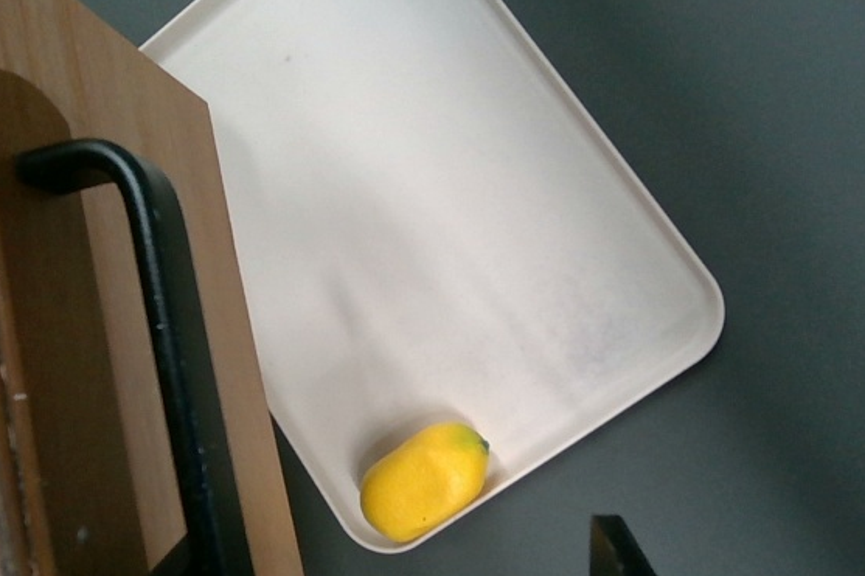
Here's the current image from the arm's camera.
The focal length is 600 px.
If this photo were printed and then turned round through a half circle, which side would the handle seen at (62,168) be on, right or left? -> Right.
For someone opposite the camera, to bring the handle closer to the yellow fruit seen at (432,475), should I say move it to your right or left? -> Left.
